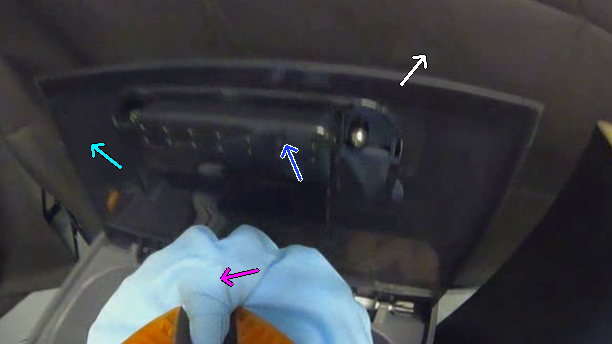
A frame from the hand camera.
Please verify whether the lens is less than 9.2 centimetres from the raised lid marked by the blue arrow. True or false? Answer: False
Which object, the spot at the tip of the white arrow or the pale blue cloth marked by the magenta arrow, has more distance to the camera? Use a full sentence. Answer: When the spot at the tip of the white arrow and the pale blue cloth marked by the magenta arrow are compared by camera distance, the farther is the spot at the tip of the white arrow.
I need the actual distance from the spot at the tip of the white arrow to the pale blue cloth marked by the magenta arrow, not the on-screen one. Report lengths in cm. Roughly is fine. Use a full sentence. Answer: The actual distance between the spot at the tip of the white arrow and the pale blue cloth marked by the magenta arrow is close to 44 centimetres.
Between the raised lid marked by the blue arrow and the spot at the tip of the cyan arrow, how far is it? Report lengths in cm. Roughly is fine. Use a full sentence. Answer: The distance of the spot at the tip of the cyan arrow from the raised lid marked by the blue arrow is about 16 centimetres.
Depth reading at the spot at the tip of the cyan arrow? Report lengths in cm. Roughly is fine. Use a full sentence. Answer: The depth of the spot at the tip of the cyan arrow is 23 centimetres.
